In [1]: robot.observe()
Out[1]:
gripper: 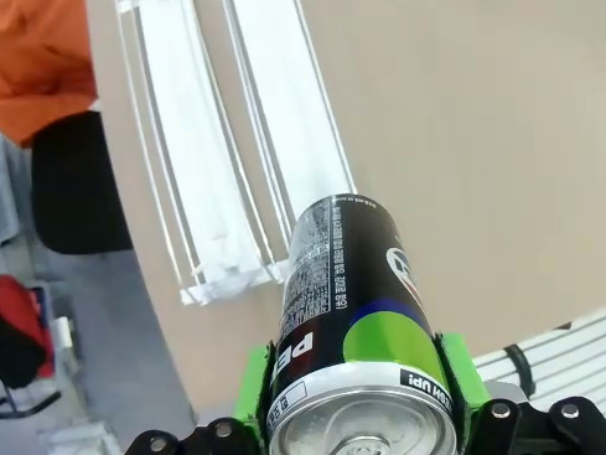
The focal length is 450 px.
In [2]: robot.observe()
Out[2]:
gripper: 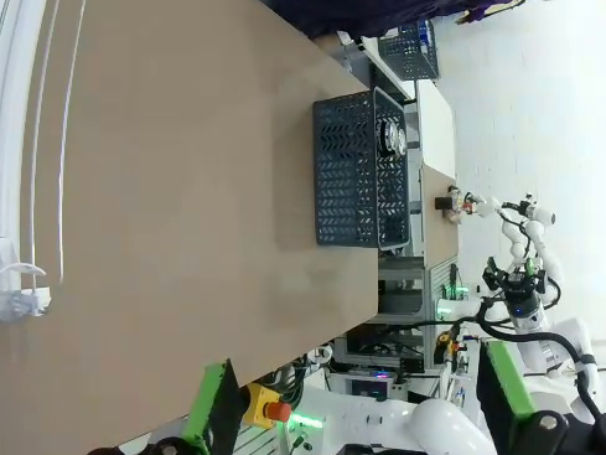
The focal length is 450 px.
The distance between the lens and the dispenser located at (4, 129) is 312 mm.
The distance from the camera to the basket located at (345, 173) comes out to 802 mm.
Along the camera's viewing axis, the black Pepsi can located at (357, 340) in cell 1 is 119 mm out.
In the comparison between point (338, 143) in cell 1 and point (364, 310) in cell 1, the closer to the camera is point (364, 310) in cell 1.
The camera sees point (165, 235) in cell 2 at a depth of 500 mm.
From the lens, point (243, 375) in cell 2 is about 618 mm away.
